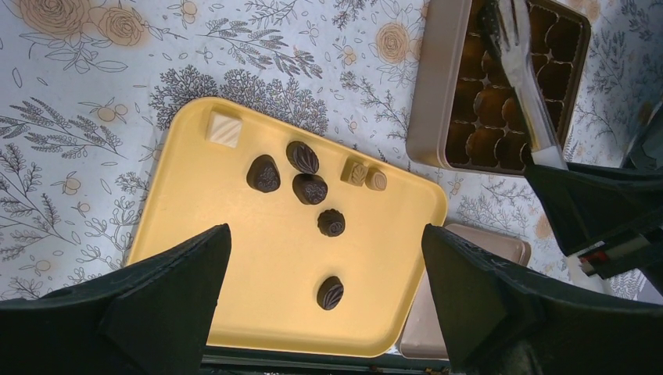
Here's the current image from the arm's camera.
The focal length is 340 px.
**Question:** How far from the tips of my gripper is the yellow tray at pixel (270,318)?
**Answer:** 23.8 cm

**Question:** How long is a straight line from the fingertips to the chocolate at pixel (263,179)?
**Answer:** 16.5 cm

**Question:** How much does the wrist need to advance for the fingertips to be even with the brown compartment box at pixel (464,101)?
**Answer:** 21.1 cm

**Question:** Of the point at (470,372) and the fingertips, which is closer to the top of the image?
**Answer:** the fingertips

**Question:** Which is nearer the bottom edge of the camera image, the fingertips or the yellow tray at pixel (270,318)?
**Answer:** the yellow tray at pixel (270,318)

